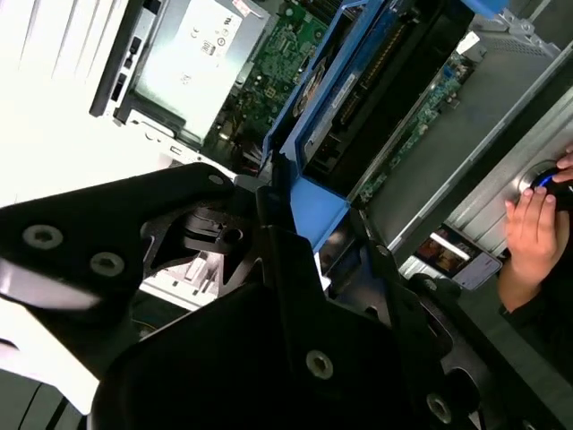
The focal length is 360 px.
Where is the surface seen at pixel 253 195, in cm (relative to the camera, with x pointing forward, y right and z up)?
(11.9, -1.0, 0.6)

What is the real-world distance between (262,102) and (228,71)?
0.152 meters

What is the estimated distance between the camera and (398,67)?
0.404 feet

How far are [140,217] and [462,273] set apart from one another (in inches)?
25.59

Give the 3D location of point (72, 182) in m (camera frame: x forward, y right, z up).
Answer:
(0.539, -0.326, 0.047)

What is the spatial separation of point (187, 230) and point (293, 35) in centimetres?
39.6

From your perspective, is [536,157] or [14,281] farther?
[536,157]

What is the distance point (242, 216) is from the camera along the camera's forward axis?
109mm

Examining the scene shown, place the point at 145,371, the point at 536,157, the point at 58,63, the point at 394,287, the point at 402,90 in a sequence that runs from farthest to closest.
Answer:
the point at 536,157
the point at 58,63
the point at 402,90
the point at 394,287
the point at 145,371

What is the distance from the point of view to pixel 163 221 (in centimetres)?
9.0

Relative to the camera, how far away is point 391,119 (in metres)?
0.130

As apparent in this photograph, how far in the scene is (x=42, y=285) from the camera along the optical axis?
61mm

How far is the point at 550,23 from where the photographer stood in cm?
37.5

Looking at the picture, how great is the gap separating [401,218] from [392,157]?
0.419 ft

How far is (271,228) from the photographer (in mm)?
95

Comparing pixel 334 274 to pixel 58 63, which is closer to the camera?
pixel 334 274

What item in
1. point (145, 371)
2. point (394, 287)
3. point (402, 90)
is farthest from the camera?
point (402, 90)

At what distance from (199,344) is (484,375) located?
0.076m

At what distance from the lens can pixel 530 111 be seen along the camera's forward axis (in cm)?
32.6

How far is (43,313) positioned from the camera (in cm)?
6.3

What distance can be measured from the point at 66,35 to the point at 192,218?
1.558 feet

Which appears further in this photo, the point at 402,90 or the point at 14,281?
the point at 402,90

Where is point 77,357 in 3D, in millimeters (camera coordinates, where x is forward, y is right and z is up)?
(60, -36, -25)
